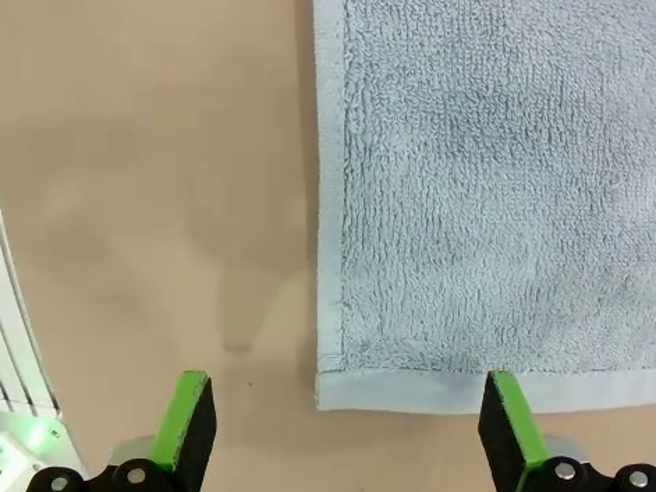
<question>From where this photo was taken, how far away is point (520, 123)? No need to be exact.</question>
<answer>about 12cm</answer>
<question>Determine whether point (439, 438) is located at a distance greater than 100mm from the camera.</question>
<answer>yes</answer>
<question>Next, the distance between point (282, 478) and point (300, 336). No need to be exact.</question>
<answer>about 7cm</answer>
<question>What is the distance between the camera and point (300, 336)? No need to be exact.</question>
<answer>about 15cm</answer>
